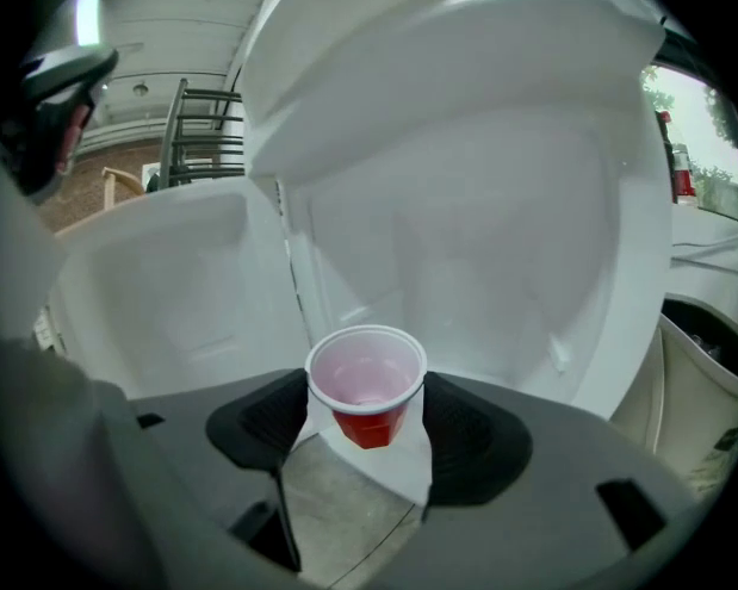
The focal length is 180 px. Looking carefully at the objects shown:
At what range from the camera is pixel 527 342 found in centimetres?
20.8

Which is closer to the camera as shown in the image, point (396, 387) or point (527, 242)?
point (396, 387)

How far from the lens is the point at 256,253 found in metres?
0.158

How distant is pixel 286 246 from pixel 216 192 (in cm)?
8.8

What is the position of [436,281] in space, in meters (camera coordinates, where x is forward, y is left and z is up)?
(0.268, -0.105, 0.020)

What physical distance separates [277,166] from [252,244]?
78 millimetres

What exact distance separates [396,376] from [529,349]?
246 millimetres

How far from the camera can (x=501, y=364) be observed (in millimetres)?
240

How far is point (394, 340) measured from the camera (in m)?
0.100

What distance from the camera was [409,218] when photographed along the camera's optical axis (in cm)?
25.4

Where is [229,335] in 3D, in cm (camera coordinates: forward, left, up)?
(15.4, 14.1, -4.2)

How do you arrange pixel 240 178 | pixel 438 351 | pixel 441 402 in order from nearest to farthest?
pixel 441 402
pixel 240 178
pixel 438 351

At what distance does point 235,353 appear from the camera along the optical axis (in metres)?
0.160

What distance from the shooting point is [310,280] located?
0.199 meters

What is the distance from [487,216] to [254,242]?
0.275 meters

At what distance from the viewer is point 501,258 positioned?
0.205 metres

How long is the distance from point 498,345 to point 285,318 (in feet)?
0.986

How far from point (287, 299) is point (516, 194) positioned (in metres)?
0.303

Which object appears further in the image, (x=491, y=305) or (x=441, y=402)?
(x=491, y=305)

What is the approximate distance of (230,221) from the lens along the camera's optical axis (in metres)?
0.136

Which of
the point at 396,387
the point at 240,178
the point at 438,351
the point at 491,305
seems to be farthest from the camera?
the point at 438,351

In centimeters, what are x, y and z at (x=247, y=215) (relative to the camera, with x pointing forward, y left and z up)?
(14.4, 11.6, 7.5)

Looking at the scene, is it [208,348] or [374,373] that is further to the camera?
[208,348]
